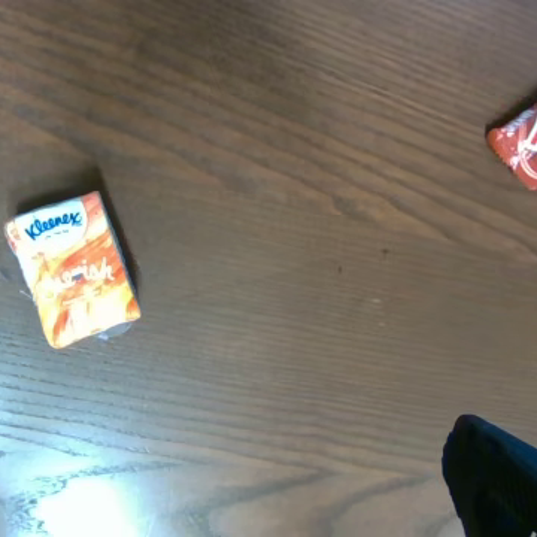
The image puts the small orange tissue pack at a depth of 0.256 meters.
For alignment with the small orange tissue pack, the direction of travel is left.
